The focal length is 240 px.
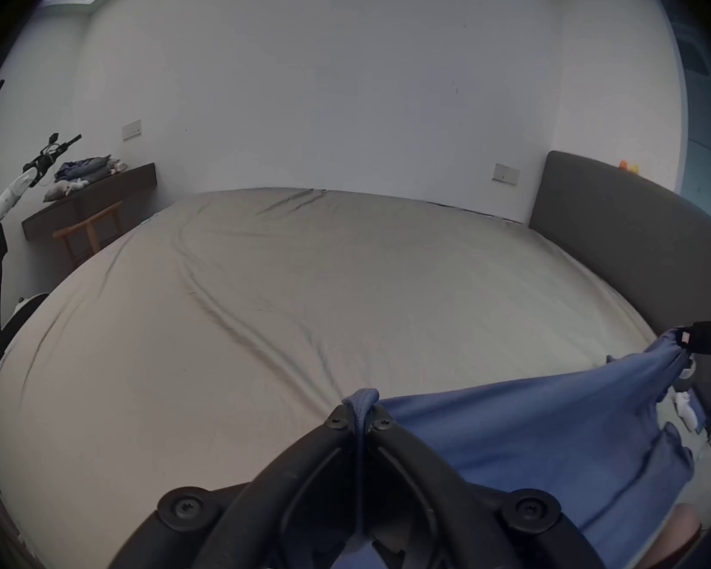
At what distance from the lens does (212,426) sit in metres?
0.22

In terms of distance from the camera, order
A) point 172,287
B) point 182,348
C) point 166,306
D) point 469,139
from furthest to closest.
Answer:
point 469,139 → point 172,287 → point 166,306 → point 182,348

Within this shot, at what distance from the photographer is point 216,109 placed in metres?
0.91

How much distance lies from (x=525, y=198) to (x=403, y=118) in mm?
854

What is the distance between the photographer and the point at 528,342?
374 mm

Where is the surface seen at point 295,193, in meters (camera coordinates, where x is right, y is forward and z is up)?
(-0.281, 1.075, 0.426)

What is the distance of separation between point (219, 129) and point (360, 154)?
0.74m

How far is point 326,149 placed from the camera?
3.534 ft

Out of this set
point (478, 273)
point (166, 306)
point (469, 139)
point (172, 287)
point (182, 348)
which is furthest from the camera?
point (469, 139)

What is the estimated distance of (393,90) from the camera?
0.92 m

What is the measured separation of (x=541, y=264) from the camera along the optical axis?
28.11 inches

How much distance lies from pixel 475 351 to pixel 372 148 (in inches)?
41.89

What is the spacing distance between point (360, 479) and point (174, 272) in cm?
58.7

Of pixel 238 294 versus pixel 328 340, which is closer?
pixel 328 340

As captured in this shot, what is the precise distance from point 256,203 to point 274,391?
2.836 feet

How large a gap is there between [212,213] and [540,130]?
170.6 centimetres

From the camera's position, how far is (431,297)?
1.536 ft

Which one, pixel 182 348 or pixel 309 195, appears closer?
pixel 182 348

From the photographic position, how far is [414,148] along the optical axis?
107.8cm

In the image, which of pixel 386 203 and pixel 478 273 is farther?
pixel 386 203

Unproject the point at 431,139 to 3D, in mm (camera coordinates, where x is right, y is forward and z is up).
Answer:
(373, 1049, 726)

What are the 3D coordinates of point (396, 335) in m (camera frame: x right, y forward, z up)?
(0.064, 0.371, -0.079)

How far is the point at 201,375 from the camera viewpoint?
272 mm
